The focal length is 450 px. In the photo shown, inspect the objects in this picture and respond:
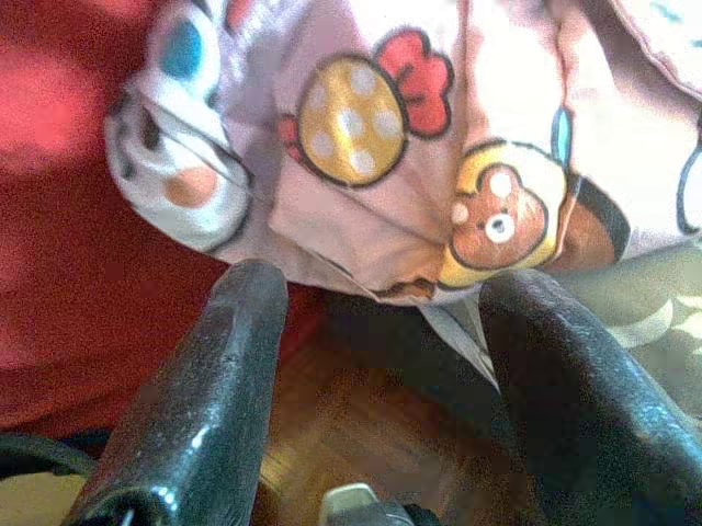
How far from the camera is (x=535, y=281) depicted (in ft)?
0.29

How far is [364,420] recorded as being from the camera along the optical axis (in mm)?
599

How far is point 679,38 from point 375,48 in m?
0.16

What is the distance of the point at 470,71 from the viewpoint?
8.47 inches

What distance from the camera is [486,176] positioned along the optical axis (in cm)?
20.4

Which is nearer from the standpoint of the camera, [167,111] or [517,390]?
[517,390]

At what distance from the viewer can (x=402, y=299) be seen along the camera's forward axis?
0.26 metres

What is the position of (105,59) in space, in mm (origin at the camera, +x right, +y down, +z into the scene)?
(-129, -108, 231)

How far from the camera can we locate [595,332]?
0.228 ft

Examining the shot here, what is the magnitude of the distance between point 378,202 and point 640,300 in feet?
0.53

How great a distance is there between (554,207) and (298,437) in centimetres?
48.7

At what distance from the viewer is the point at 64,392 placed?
1.162ft

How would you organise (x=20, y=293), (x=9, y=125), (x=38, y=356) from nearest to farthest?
(x=9, y=125)
(x=20, y=293)
(x=38, y=356)

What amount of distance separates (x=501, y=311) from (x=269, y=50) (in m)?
0.23

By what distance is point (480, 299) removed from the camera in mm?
104

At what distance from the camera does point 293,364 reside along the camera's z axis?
62.8cm

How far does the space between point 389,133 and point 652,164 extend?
130mm

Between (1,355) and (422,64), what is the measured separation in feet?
1.04

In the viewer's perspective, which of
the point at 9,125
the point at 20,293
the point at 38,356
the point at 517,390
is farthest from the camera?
the point at 38,356

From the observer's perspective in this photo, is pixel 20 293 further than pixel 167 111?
Yes

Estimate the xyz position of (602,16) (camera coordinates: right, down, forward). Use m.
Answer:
(0.128, -0.125, 0.220)

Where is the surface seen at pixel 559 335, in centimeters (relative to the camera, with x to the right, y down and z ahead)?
(3.4, 1.2, 7.1)

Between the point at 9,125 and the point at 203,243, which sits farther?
the point at 203,243
